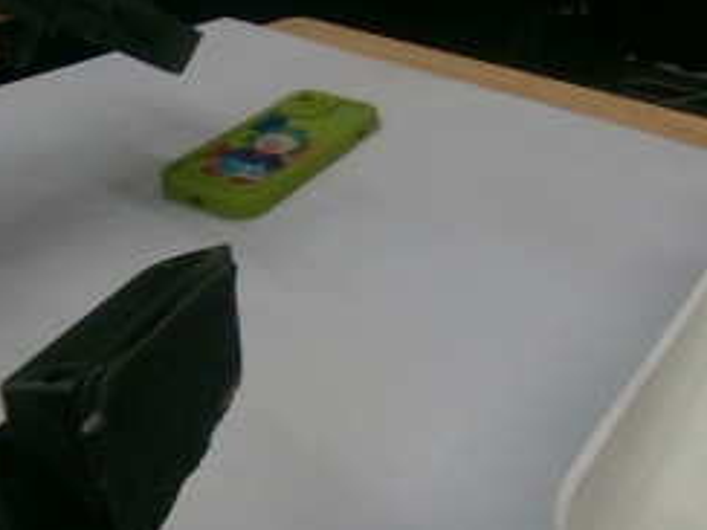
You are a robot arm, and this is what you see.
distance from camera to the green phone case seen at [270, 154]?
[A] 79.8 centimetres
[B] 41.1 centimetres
B
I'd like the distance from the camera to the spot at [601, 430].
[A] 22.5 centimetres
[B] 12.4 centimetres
B
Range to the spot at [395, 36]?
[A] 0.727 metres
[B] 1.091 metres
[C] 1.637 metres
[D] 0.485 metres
C
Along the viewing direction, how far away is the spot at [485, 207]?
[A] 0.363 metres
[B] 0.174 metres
A
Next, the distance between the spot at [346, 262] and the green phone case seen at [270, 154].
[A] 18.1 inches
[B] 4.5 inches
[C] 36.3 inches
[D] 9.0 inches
B
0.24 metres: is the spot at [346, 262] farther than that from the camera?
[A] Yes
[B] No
A
